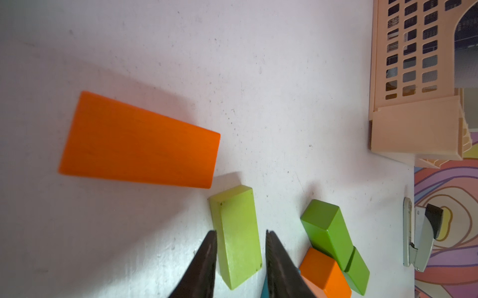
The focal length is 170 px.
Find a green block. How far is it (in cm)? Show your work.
Pixel: (322, 218)
Edge pixels: (310, 241), (346, 228)
Size in pixels = sqrt((346 - 310)^2 + (241 - 228)^2) = 38 px
True size ≈ 3.9 cm
Distance from the camera = focal length * true size / size in pixels = 170 * 3.9 / 38 = 17.4 cm
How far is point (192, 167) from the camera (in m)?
0.084
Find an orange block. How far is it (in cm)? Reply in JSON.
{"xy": [127, 143], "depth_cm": 6.9}
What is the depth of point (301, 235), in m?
0.182
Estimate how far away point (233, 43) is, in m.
0.132
